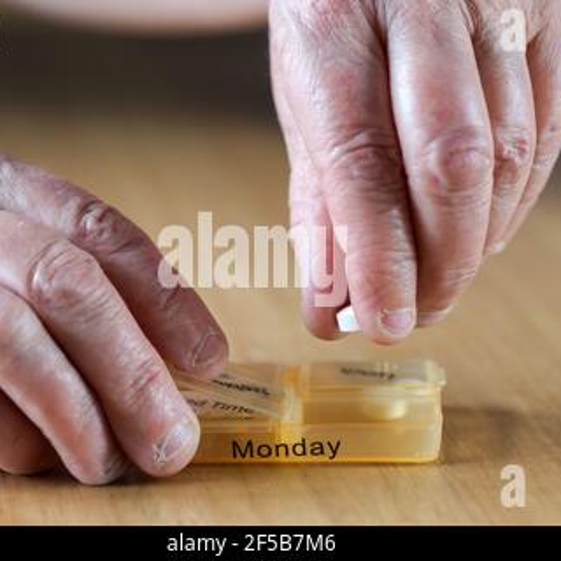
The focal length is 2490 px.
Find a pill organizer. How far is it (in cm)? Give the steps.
Location: (318, 411)
Edge pixels: (195, 411), (440, 411)
Apparent size = 440 − 195 = 245 px
Actual size ≈ 6.4 cm
Distance = focal length × actual size ÷ apparent size = 2490 × 6.4 ÷ 245 = 65.0 cm
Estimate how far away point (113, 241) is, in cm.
64.9
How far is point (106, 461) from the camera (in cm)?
63.1
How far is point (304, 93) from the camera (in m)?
0.628
